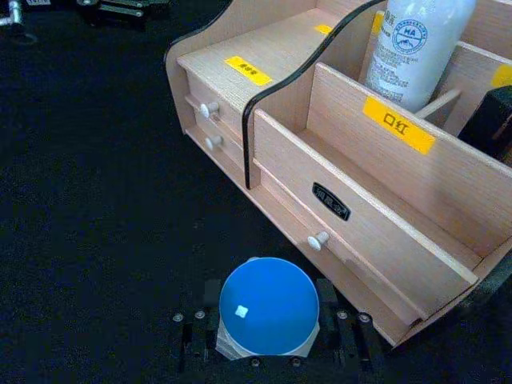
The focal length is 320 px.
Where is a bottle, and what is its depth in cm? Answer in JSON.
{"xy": [422, 31], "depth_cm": 16.9}
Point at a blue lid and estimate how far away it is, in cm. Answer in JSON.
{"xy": [269, 298], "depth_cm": 15.5}
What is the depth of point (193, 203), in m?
0.279
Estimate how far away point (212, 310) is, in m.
0.142
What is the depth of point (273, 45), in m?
0.288
